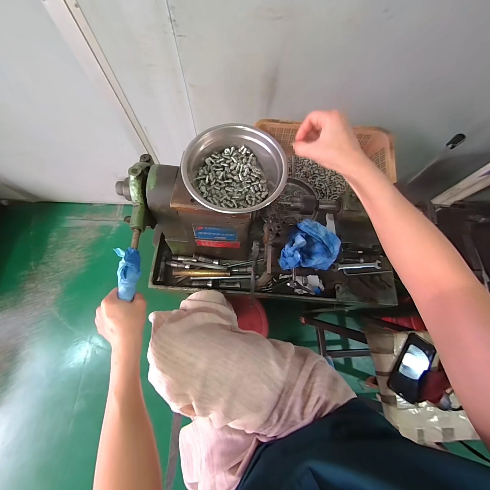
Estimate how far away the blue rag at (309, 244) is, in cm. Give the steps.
Opposite edges: (281, 249), (340, 249)
Real span ≈ 11.6 cm
Span in pixels = 340 - 281 = 59 px
Focal length ≈ 220 px
Depth = focal length · real span / span in pixels = 220 · 11.6 / 59 = 43.3 cm
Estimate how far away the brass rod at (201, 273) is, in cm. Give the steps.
Opposite edges: (172, 272), (230, 273)
Real span ≈ 16.5 cm
Span in pixels = √((230 - 172)² + (273 - 272)²) = 58 px
Depth = focal length · real span / span in pixels = 220 · 16.5 / 58 = 62.6 cm
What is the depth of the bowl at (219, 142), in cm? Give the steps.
Opposite edges: (180, 168), (287, 168)
Real span ≈ 19.0 cm
Span in pixels = 287 - 180 = 107 px
Depth = focal length · real span / span in pixels = 220 · 19.0 / 107 = 39.1 cm
